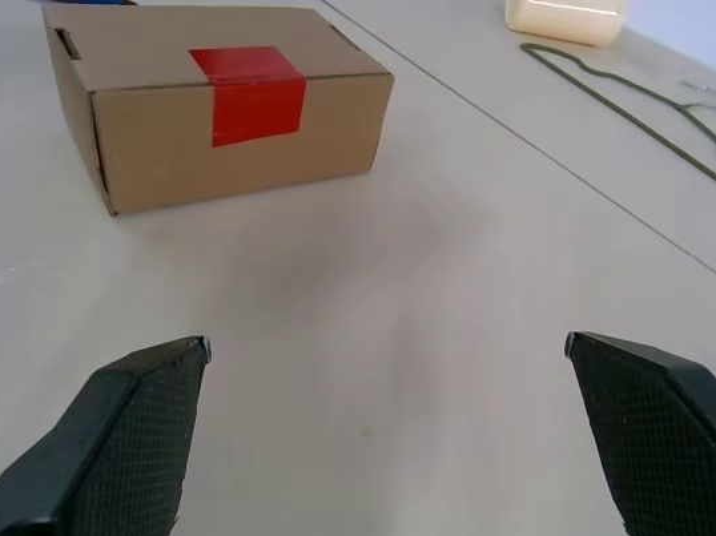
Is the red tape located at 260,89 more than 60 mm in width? No.
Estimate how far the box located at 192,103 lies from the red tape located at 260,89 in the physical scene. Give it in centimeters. I get 3 cm.
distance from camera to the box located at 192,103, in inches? Roughly 8 in from the viewpoint.
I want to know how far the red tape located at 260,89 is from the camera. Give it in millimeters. Depth: 224 mm.
